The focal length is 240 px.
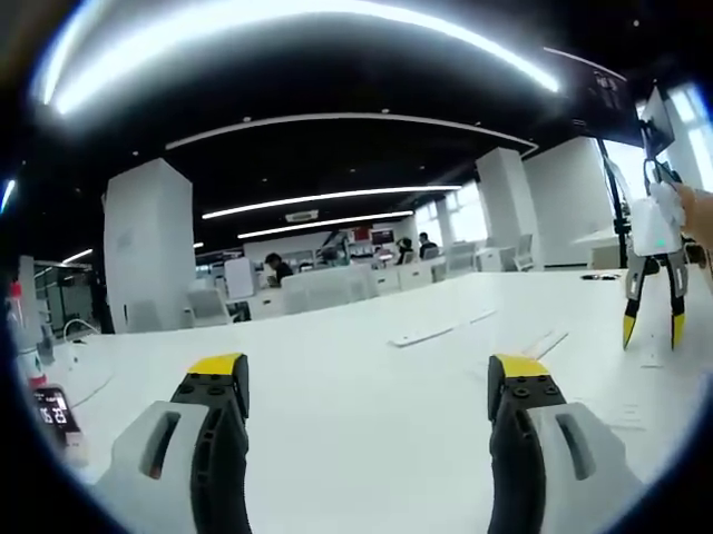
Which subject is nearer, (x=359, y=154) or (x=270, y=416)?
(x=270, y=416)

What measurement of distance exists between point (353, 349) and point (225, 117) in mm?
2996

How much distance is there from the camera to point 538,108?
2201 mm

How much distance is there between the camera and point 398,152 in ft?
12.298

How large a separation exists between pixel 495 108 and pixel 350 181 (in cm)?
302.5

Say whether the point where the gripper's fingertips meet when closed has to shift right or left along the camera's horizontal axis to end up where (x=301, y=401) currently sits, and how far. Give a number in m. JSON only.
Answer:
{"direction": "left", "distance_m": 0.103}

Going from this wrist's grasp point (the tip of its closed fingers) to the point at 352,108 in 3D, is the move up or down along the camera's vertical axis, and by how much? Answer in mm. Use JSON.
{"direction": "up", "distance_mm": 2069}

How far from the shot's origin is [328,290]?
46.12 inches

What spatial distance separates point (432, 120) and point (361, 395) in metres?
3.540

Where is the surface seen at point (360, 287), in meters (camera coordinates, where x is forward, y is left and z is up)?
(1.194, 0.025, -0.102)

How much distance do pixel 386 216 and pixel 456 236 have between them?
5.932ft

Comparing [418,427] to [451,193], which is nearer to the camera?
[418,427]

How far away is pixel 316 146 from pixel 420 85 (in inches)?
70.93

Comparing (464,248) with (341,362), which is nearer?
(341,362)

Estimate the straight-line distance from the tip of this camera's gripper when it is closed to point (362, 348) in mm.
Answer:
461

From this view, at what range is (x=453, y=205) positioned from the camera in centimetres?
536.0

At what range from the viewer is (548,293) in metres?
0.605

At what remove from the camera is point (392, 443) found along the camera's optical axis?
206 millimetres

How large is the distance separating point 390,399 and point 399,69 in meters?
2.810

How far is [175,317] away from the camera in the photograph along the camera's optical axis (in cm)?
215.5

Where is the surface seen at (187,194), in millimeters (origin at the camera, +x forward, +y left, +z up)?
(2908, 2890, 1194)

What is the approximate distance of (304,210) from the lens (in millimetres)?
5001

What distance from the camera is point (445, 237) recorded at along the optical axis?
534.5 centimetres

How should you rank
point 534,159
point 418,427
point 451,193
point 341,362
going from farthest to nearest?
point 451,193 → point 534,159 → point 341,362 → point 418,427

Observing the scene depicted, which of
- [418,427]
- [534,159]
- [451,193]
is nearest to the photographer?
[418,427]

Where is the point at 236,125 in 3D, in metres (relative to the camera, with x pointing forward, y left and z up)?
(2.248, 1.616, 1.789)

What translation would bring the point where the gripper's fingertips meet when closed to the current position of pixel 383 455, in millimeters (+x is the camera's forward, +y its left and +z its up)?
(64, -22, -145)
